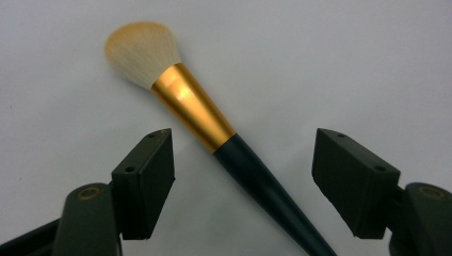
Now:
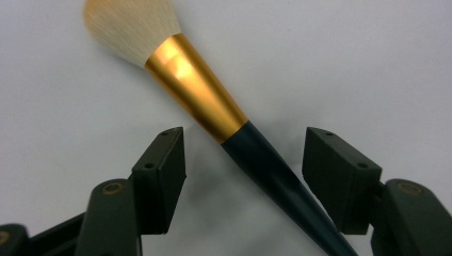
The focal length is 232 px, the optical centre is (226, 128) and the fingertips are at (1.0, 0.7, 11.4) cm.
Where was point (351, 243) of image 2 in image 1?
[340, 252]
